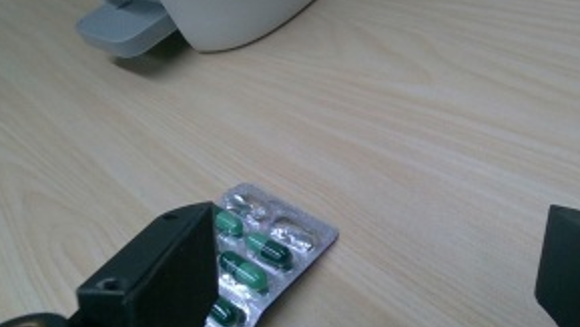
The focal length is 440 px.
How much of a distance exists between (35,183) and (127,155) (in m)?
0.06

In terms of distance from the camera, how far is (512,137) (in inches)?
6.65

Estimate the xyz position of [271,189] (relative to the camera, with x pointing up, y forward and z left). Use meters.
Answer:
(-0.012, 0.193, 0.007)

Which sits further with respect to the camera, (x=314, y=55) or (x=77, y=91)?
(x=77, y=91)

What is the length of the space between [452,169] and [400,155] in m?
0.02

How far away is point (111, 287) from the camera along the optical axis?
67mm

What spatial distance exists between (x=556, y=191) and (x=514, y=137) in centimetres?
3.0

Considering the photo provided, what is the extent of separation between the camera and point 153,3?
279mm

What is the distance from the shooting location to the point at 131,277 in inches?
2.68

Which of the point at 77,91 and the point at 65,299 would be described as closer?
the point at 65,299

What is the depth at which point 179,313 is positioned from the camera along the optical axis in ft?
0.26

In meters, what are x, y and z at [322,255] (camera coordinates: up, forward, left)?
(-0.035, 0.163, -0.012)

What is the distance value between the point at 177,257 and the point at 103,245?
0.469 feet

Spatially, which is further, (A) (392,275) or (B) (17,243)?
(B) (17,243)

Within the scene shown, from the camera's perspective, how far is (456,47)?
214mm

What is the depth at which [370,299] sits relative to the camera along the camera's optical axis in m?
0.15

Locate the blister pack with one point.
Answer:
[245, 285]

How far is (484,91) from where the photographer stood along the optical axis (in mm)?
189
